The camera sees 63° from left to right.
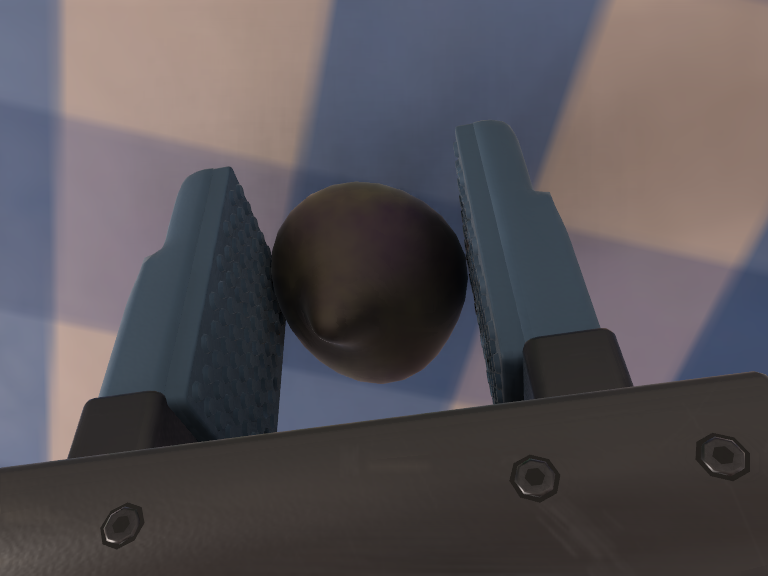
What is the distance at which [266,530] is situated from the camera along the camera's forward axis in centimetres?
6.3

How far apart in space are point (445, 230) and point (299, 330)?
1.40 inches

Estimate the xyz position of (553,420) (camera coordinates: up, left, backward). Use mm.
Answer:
(-14, -18, -65)

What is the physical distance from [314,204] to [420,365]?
39 millimetres

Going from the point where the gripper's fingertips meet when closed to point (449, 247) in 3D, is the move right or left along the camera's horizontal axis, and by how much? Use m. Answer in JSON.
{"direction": "right", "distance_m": 0.018}

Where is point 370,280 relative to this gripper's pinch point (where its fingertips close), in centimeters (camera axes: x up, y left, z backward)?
(-1.3, -0.2, 1.7)

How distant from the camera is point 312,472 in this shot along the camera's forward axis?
6.6cm

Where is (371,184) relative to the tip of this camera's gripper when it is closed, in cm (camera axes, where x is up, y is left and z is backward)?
(0.6, -0.2, 0.4)

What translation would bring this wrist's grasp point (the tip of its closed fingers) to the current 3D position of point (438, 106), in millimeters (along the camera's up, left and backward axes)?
(28, -18, -16)

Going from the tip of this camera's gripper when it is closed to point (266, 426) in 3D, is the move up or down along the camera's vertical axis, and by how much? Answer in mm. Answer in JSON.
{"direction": "down", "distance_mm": 40}

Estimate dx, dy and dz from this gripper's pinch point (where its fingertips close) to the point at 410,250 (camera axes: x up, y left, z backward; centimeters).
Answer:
(-0.8, -1.0, 1.3)

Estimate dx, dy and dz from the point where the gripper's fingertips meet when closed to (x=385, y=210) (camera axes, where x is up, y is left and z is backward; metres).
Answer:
(0.000, -0.005, 0.011)

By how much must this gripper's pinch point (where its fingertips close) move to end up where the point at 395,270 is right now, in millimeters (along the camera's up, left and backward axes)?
(-11, -7, 15)

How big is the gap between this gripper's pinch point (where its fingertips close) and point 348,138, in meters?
0.030

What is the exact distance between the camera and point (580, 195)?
0.509 ft

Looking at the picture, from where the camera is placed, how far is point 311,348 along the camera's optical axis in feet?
0.422

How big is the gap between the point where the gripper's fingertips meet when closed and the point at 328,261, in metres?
0.019

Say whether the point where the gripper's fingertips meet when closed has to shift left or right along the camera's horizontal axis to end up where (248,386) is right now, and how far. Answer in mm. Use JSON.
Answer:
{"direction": "left", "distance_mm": 19}

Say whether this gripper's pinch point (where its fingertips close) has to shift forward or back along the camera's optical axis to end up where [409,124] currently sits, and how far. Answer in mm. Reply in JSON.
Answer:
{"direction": "forward", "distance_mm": 18}

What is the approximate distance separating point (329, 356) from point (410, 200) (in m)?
0.035
